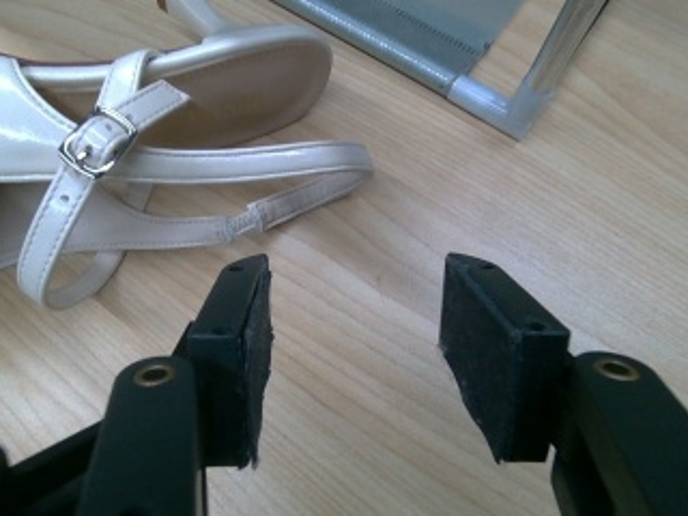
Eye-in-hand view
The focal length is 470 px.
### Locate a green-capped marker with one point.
I don't see any green-capped marker in this image.

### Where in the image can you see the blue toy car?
I can't see the blue toy car here.

